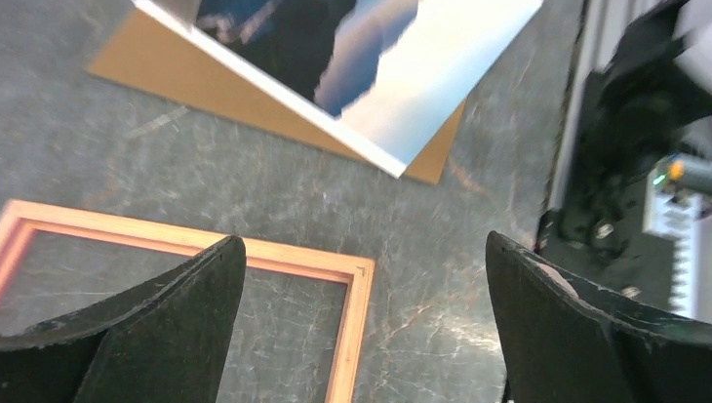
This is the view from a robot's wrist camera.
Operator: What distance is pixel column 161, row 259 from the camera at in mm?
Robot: 379
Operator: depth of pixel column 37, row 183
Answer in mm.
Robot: 416
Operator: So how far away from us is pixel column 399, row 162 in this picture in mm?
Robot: 403
